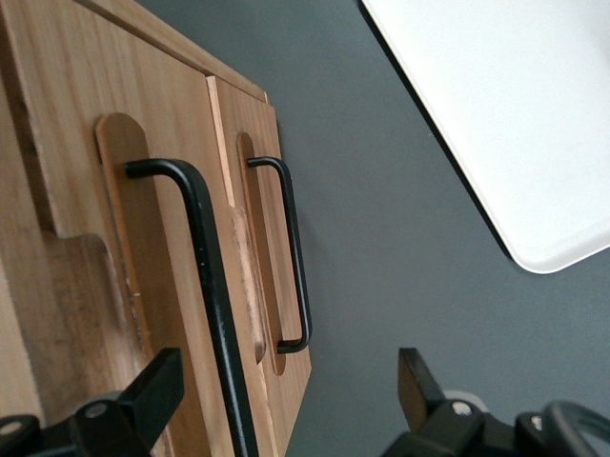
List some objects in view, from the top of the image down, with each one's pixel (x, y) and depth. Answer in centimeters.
white tray: [518, 91]; 36.4 cm
wooden drawer cabinet: [91, 290]; 13.4 cm

